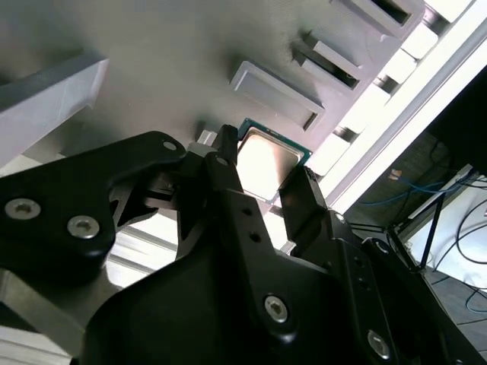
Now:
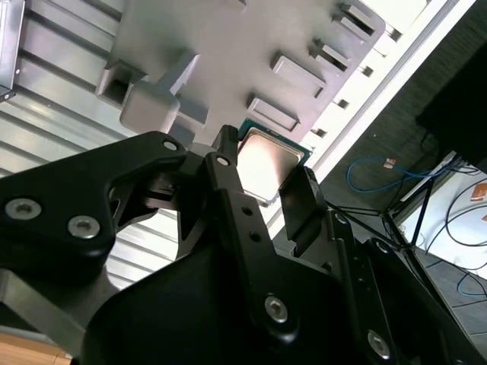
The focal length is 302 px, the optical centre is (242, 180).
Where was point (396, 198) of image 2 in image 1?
[402, 211]
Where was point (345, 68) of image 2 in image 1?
[353, 81]
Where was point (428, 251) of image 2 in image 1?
[436, 269]
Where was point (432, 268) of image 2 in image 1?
[439, 284]
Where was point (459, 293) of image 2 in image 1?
[468, 309]
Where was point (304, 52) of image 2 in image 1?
[285, 55]
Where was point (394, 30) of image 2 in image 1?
[438, 16]
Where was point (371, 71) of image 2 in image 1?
[395, 84]
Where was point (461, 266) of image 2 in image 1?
[471, 284]
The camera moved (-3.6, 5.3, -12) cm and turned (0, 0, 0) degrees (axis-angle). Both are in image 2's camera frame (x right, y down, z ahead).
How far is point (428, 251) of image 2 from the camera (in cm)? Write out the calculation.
In image 1: (436, 269)
Lens distortion: small
With the camera's turn undone = (436, 269) rotated by (0, 0, 0) degrees = (436, 269)
Disparity in y = 269 - 251 = 18 px
Pixels from centre = 269 - 180 = 89 px
Depth = (focal length × move down - pixels from centre × move ahead) / disparity = (302 × 5.3 - 89 × (-12)) / 18 = (1600.6 - (-1068)) / 18 = 2668.6 / 18 = 148.3 cm
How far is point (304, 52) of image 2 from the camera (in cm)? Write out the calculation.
In image 1: (285, 55)
Lens distortion: small
With the camera's turn undone = (285, 55) rotated by (0, 0, 0) degrees = (285, 55)
Disparity in x = 285 - 304 = -19 px
Pixels from centre = 285 - 242 = 43 px
Depth = (focal length × move right - pixels from centre × move ahead) / disparity = (302 × (-3.6) - 43 × (-12)) / (-19) = (-1087.2 - (-516)) / (-19) = -571.2 / (-19) = 30.1 cm
